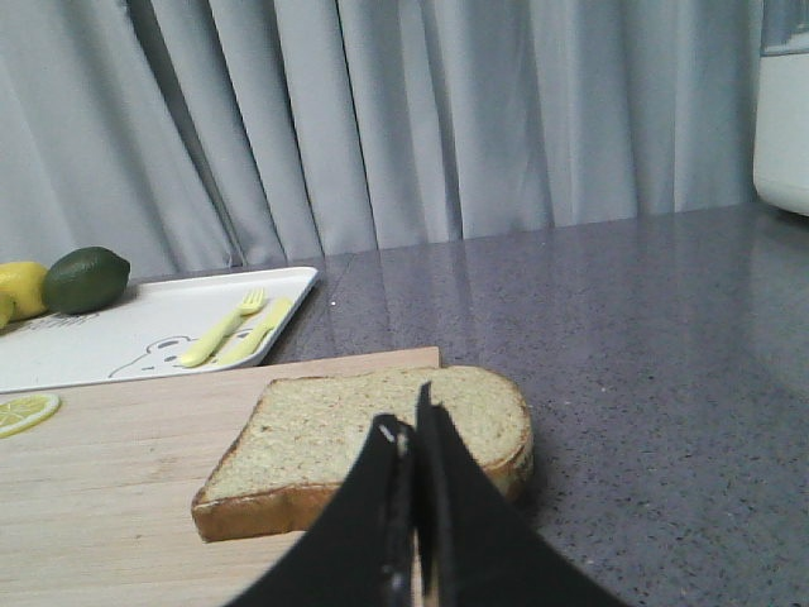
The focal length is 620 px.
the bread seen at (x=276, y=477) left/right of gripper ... left
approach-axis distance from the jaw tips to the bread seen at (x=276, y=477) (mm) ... 120
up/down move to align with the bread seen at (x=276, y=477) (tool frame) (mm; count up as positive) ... -95
